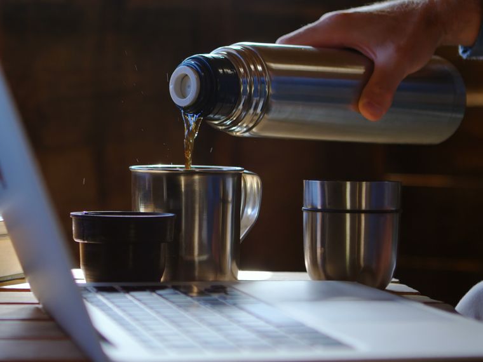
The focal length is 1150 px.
i need the depth for the dark plastic cup at (122,244)
Answer in centimeters.
88.9 cm

i need the depth for the stainless steel thermos
Answer in centimeters.
99.4 cm

i need the depth for the stainless steel mug at (200,215)
Answer in centimeters.
93.6 cm

i need the depth for the laptop keyboard
Answer in centimeters.
74.9 cm

i need the depth for the spot at pixel (268,115)
Answer in centimeters.
97.5 cm

i need the depth for the spot at pixel (389,45)
Answer in centimeters.
102.1 cm

Estimate the camera's range to the spot at pixel (282,127). Answer in centimeters.
99.6 cm

What distance separates the spot at pixel (482,2) from the camera (centimeters)?
113.4 cm

